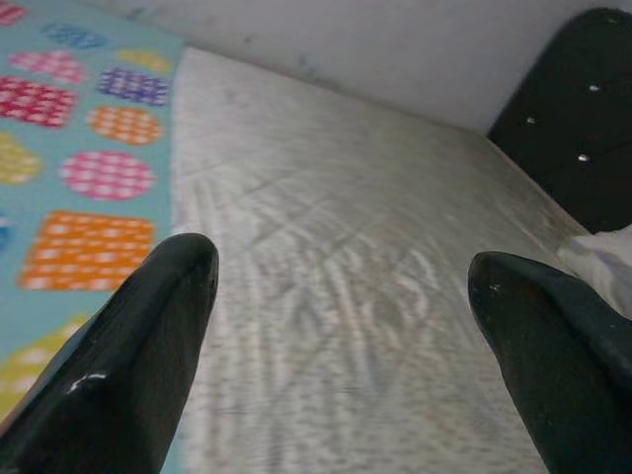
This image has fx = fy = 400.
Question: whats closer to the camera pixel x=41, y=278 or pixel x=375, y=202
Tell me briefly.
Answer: Pixel x=41, y=278, it seems.

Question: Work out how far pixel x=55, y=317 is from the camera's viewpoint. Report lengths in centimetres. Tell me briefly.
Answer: Somewhere near 42.9 cm.

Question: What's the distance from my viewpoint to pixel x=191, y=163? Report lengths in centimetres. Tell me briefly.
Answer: 73.9 cm from the camera.

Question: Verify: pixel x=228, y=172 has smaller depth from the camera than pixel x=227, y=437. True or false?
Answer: false

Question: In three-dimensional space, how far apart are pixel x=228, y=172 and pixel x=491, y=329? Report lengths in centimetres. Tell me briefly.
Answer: About 71.6 cm, straight-line.

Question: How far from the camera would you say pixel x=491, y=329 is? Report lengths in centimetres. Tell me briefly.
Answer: Close to 9.2 cm.

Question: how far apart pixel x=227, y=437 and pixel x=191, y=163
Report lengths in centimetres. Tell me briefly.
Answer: 49.7 cm

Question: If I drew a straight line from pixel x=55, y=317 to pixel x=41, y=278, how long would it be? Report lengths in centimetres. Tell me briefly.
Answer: About 5.9 cm, straight-line.

